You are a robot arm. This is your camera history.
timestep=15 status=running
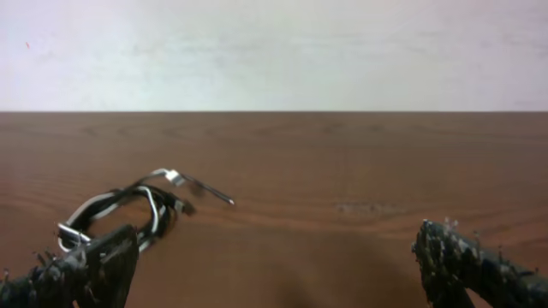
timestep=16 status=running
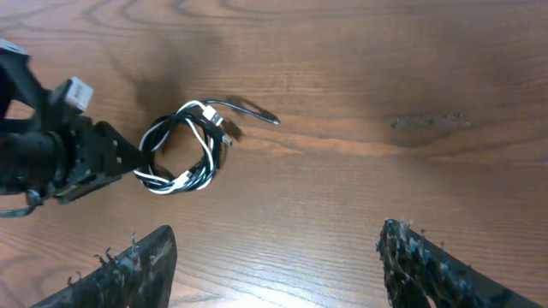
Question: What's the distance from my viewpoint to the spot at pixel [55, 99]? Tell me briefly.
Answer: Around 28.5 centimetres.

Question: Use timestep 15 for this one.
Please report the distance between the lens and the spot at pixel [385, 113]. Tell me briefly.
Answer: About 58.0 centimetres from the camera.

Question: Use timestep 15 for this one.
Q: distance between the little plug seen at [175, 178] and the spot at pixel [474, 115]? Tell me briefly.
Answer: Roughly 56.9 centimetres in a straight line.

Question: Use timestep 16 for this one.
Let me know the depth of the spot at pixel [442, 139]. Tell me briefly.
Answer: That's 30.5 centimetres.

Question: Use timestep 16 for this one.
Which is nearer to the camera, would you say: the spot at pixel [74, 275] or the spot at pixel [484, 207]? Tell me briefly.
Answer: The spot at pixel [484, 207], it seems.

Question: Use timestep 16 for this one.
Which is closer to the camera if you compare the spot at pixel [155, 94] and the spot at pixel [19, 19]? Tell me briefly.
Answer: That's the spot at pixel [155, 94].

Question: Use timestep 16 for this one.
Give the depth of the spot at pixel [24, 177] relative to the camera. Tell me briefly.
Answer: Around 23.9 centimetres.

